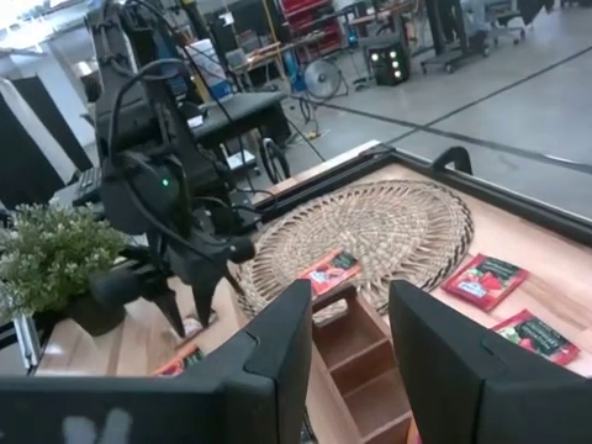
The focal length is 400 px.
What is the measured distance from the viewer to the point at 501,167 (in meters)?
2.370

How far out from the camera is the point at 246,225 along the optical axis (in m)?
0.769

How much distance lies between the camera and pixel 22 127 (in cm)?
480.9

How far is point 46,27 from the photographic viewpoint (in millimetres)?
4543

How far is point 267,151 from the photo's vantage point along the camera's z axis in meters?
1.738

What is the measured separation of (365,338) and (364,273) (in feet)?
0.397

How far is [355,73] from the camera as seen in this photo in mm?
5220

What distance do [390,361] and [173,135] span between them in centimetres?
31.6

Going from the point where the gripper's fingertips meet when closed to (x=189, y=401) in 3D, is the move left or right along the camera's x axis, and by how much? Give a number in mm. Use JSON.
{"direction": "left", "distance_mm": 25}

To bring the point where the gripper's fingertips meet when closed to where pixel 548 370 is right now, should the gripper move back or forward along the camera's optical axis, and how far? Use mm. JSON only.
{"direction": "back", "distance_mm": 50}

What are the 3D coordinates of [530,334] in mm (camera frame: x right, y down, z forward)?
(220, 105, 362)

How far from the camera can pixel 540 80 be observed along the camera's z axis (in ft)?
10.875

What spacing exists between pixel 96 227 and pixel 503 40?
521.4cm

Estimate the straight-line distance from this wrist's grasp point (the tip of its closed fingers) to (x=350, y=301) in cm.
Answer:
33.3

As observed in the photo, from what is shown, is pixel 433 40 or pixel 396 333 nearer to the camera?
pixel 396 333

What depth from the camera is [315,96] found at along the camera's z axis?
5.355m

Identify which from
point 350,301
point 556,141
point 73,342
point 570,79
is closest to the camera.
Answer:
point 350,301

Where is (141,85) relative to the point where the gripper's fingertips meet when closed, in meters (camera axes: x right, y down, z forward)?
(-0.181, -0.166, 0.331)

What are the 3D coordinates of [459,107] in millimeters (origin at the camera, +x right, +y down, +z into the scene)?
(1425, -992, 3427)

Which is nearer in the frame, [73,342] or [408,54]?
[73,342]

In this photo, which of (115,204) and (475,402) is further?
(115,204)

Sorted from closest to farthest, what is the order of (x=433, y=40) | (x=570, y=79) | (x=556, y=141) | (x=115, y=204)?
(x=115, y=204) → (x=556, y=141) → (x=570, y=79) → (x=433, y=40)

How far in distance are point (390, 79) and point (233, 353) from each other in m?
5.119

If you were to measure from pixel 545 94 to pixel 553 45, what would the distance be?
4.674 ft

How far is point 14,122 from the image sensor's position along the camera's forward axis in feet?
15.476

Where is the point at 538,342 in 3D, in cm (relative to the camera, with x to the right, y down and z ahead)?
(22.2, 11.0, 35.3)

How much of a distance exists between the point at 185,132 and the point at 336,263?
0.341 m
